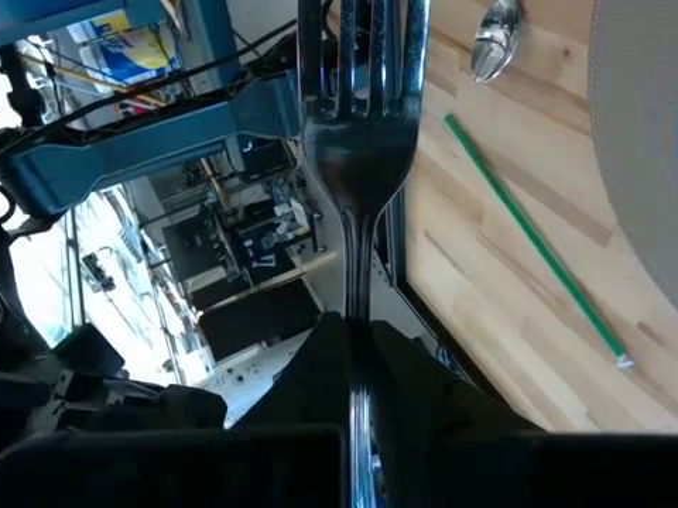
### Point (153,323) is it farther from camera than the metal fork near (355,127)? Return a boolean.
true

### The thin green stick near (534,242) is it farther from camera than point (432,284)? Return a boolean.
false

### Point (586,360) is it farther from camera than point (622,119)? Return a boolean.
true

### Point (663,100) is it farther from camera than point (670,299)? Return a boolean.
false

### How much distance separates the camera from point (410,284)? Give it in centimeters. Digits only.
74.1

